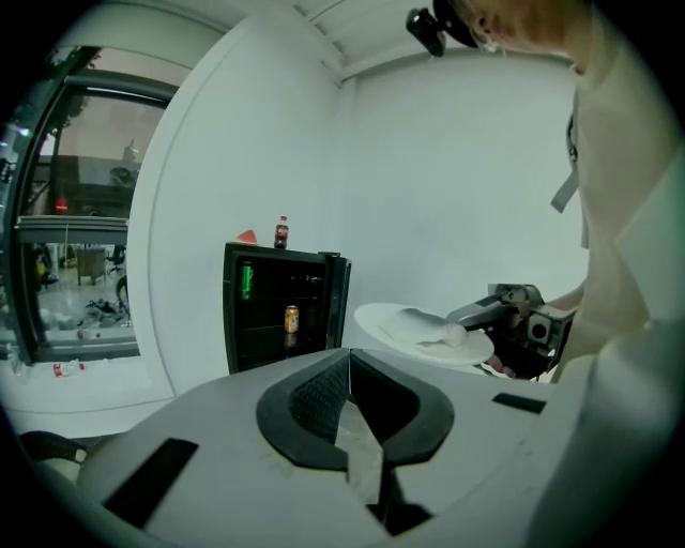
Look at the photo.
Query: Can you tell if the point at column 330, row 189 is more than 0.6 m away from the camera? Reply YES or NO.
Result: YES
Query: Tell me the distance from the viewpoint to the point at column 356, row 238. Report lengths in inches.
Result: 36.5 in
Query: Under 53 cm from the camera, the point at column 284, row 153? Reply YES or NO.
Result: NO
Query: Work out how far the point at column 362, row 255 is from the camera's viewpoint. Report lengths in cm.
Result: 90.6 cm
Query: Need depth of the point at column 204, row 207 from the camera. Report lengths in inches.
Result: 19.6 in
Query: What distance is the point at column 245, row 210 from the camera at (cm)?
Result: 62.0 cm
